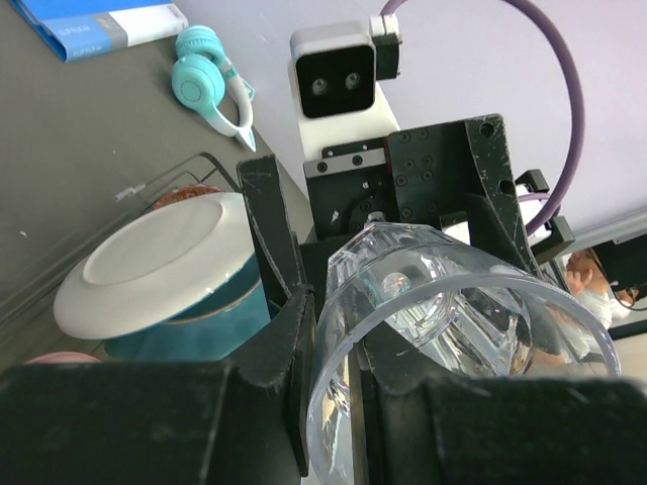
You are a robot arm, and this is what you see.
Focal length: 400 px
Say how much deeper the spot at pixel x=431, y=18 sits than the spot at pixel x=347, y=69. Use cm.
49cm.
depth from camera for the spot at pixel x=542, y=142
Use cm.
77cm.
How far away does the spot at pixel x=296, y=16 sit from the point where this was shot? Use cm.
74cm.
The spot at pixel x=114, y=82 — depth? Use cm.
56cm.
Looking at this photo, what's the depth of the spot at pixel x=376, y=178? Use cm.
23cm.
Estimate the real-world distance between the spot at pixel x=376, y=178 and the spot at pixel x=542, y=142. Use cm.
69cm.
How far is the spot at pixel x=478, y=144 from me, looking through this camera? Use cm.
20cm.
